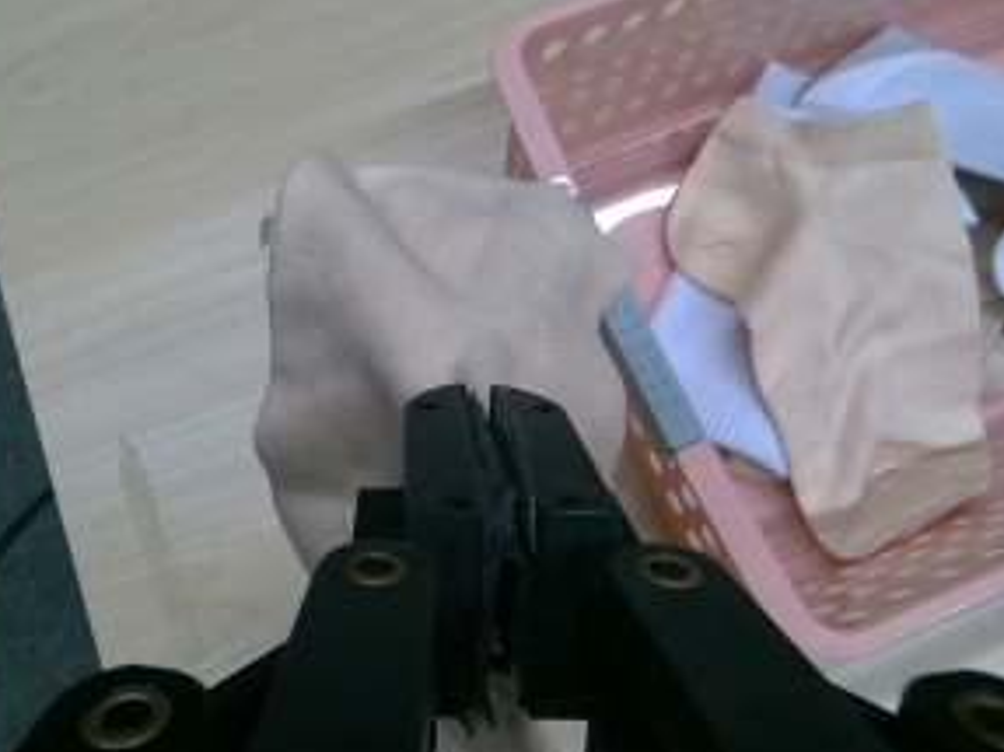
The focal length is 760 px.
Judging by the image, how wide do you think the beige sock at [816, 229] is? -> about 8.0 cm
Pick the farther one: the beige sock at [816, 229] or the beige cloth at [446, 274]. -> the beige sock
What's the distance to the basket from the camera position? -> about 28.2 cm
